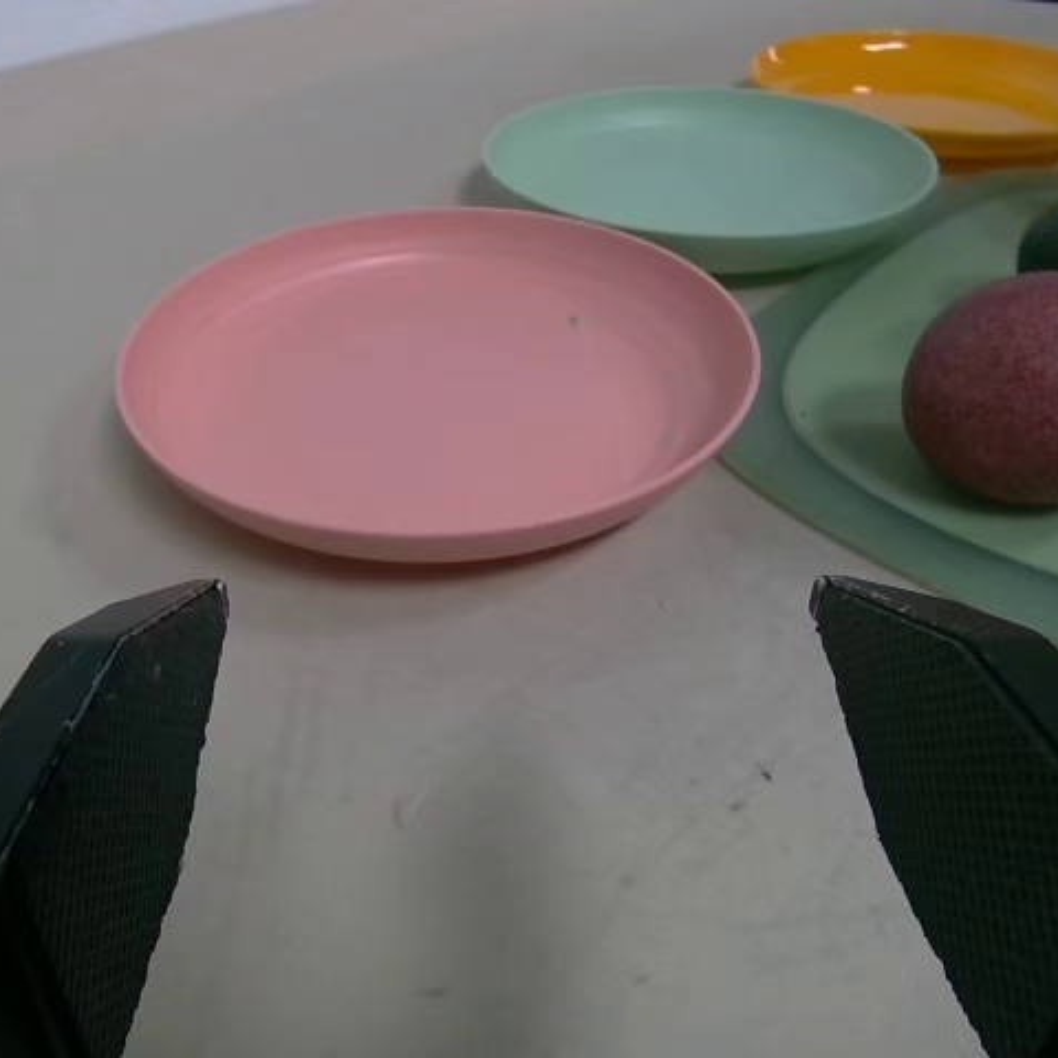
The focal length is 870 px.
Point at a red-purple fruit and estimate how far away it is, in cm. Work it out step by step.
Location: (1028, 375)
Endpoints: (1024, 274), (1024, 503)
Size in pixels = 503 − 274 = 229 px
Physical size ≈ 5.5 cm
Depth = focal length × physical size / size in pixels = 870 × 5.5 / 229 = 20.9 cm
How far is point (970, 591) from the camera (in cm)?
20.2
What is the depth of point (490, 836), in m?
0.164
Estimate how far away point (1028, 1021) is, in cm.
6.5
